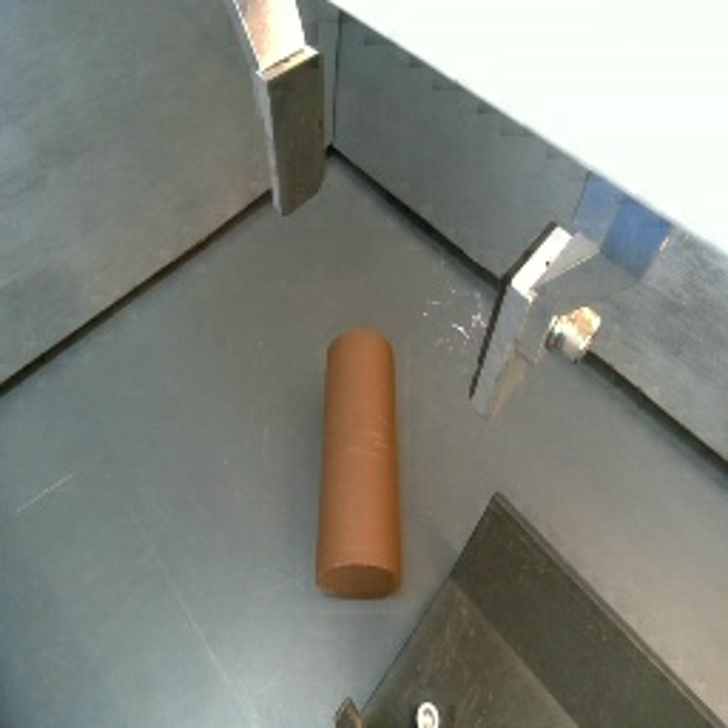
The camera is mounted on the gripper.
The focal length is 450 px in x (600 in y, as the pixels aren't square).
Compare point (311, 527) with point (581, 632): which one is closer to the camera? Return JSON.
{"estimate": "point (581, 632)"}
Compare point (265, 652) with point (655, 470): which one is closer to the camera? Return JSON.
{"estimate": "point (265, 652)"}
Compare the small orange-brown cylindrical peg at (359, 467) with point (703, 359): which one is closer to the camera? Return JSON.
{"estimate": "small orange-brown cylindrical peg at (359, 467)"}
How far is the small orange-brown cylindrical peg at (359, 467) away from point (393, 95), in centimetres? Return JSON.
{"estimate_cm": 24.9}
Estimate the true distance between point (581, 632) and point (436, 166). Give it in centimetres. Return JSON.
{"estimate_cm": 25.2}
